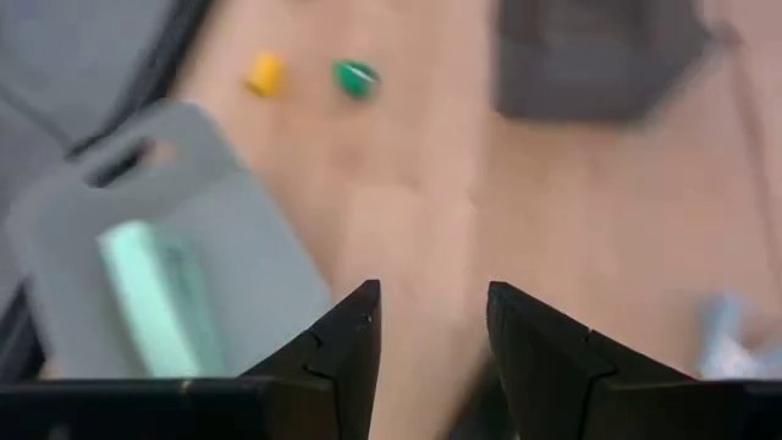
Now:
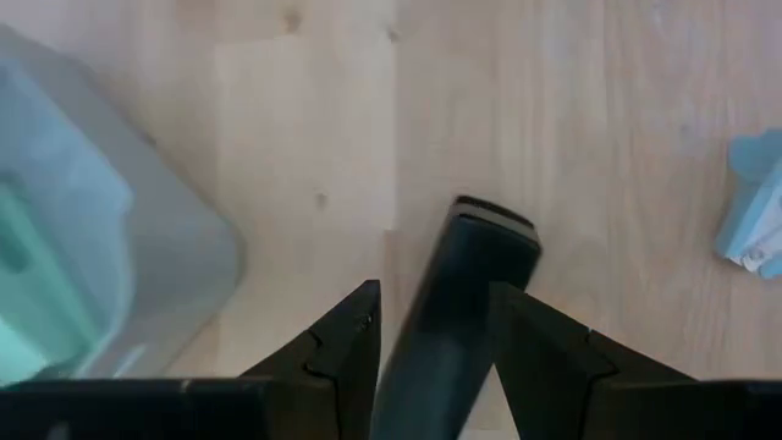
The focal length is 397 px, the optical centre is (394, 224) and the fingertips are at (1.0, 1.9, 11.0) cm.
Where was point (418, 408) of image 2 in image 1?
out of view
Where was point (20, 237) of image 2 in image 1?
[187, 281]
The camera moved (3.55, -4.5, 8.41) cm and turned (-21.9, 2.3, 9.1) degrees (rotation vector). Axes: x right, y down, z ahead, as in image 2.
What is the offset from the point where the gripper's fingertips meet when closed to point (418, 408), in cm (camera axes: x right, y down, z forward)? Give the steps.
Same point in image 1: out of view, so can't triangulate
Estimated depth: about 14.8 cm
Right of the camera = (x - centre x) * depth / focal length = (418 - 394) * 14.8 / 397 = 0.9 cm
Down from the camera = (y - centre y) * depth / focal length = (408 - 224) * 14.8 / 397 = 6.9 cm
Offset = (right, down, depth) - fingertips = (0.9, 6.9, 14.8) - (1.0, 1.9, 11.0) = (-0.1, 5.0, 3.8) cm
Would the fingertips close on that exact spot? no
